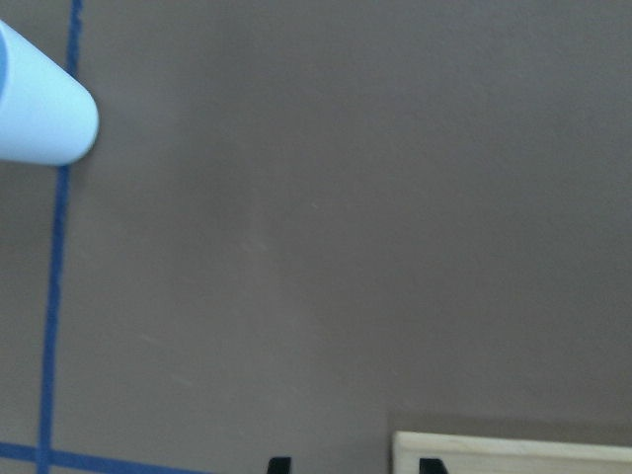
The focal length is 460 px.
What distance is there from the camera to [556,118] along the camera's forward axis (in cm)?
25.8

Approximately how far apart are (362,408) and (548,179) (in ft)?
0.55

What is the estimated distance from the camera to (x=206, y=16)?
11.74 inches

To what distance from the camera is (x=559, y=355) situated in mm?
250

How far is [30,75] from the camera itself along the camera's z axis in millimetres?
235

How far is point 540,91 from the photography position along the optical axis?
26.0cm

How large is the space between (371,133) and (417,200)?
4.9cm

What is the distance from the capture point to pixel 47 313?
11.99 inches

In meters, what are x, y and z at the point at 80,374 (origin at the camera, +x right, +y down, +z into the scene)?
(-0.155, 0.091, 0.298)

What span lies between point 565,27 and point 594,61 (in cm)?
2.6

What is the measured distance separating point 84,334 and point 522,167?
0.29 meters

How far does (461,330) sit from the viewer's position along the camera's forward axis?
0.26 metres

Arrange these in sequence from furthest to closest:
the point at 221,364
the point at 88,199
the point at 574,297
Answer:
the point at 88,199 > the point at 221,364 > the point at 574,297

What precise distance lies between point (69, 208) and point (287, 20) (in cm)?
19.0

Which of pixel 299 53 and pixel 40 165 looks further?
pixel 40 165

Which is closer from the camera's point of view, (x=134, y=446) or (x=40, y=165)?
(x=134, y=446)

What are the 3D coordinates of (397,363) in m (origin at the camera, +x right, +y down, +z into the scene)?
(0.046, 0.074, 0.264)

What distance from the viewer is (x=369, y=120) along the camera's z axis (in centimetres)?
27.6

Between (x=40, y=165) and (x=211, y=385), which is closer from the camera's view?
(x=211, y=385)

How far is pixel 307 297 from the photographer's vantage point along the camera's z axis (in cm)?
27.5

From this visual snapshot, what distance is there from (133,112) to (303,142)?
117 millimetres

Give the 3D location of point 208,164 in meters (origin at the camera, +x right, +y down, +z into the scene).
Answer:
(-0.069, -0.045, 0.291)

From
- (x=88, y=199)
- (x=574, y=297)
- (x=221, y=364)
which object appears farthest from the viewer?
(x=88, y=199)
